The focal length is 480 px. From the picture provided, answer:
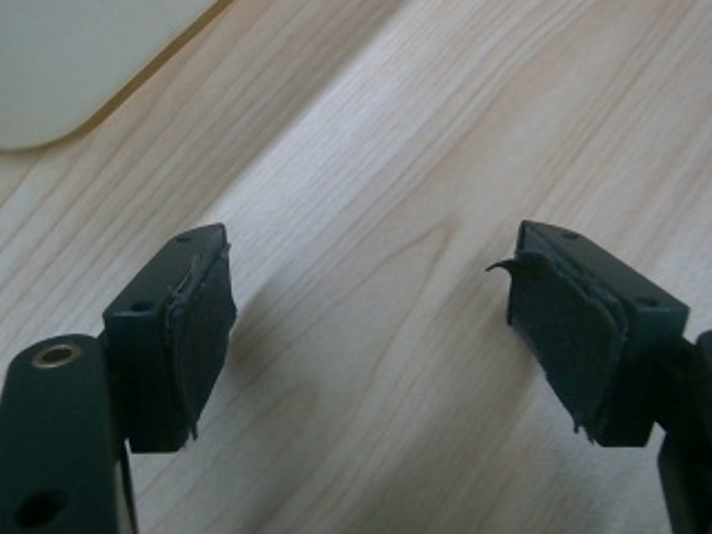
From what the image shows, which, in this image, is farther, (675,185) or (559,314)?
(675,185)

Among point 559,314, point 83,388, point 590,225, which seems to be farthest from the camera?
point 590,225

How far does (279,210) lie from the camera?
11.5cm

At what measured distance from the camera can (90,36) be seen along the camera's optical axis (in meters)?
0.11

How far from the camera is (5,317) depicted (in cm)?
10.6

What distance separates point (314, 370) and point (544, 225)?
2.13 inches

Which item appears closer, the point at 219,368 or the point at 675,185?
the point at 219,368

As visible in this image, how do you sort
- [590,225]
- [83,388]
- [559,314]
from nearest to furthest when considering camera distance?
[83,388]
[559,314]
[590,225]

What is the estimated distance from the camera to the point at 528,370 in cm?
10.2

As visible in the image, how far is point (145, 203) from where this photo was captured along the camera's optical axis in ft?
0.38

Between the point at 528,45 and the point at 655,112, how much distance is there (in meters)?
0.04

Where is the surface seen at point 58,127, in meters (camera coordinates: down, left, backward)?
(-0.035, 0.074, -0.116)

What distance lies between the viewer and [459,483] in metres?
0.09

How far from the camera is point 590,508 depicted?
3.64 inches

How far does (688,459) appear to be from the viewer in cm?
6.4

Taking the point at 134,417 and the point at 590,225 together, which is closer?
the point at 134,417

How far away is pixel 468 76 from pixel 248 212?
0.07 metres

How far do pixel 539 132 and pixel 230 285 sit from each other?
8.5 centimetres

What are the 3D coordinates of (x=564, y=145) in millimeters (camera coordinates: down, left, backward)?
(-30, -51, -121)

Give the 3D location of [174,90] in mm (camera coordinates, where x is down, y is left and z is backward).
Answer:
(-48, 49, -128)

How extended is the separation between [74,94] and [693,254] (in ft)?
0.49

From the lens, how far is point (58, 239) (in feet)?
0.37
